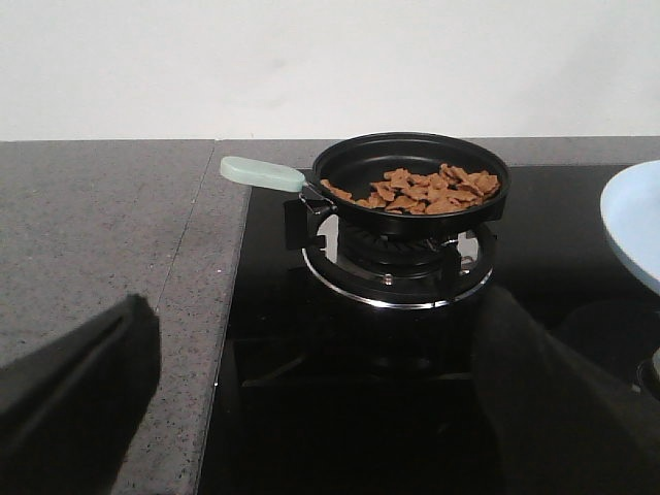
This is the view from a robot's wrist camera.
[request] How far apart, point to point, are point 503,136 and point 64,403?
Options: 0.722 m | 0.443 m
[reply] 0.722 m
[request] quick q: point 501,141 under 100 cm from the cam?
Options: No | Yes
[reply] Yes
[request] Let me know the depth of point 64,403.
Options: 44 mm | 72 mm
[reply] 72 mm
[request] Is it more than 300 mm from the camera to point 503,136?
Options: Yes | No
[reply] Yes
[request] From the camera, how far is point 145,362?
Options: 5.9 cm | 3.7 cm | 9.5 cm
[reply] 9.5 cm
